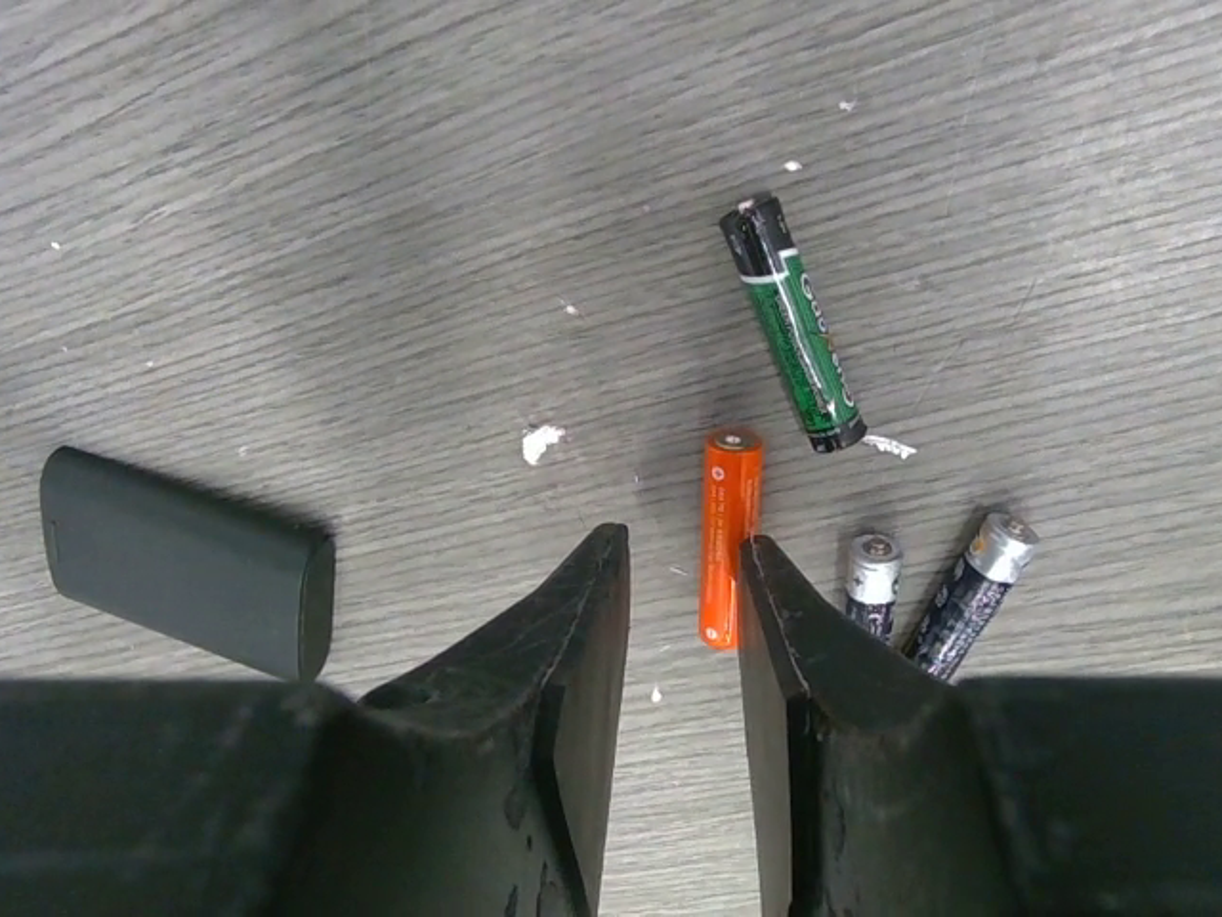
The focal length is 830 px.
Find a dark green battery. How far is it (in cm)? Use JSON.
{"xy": [751, 228], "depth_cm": 12.8}
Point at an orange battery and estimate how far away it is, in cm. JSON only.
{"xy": [736, 444], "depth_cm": 14.6}
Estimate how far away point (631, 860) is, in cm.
20.4
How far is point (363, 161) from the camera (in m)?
0.139
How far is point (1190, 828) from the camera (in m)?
0.031
